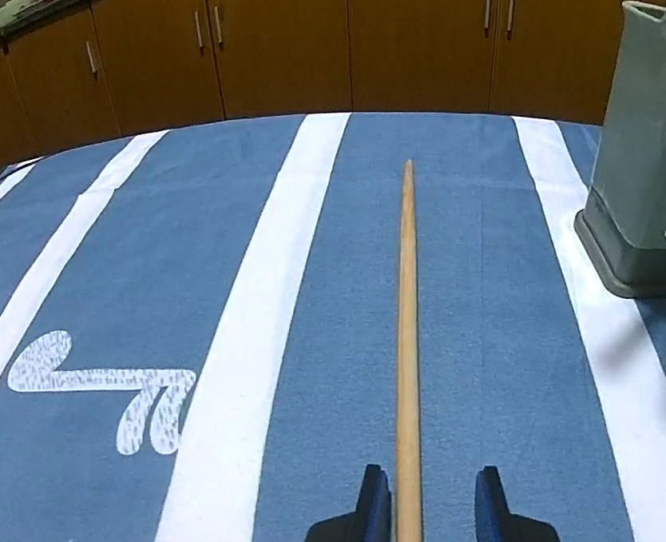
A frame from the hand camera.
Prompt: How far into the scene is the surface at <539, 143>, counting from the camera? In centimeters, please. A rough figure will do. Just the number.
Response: 27

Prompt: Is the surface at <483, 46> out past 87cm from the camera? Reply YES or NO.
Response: YES.

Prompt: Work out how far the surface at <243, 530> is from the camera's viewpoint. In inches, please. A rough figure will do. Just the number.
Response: 5

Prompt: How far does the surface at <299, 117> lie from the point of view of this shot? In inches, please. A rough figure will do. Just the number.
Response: 12

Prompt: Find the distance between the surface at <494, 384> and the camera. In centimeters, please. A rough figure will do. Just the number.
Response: 14

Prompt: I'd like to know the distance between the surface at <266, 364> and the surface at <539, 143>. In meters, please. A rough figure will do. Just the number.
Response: 0.21

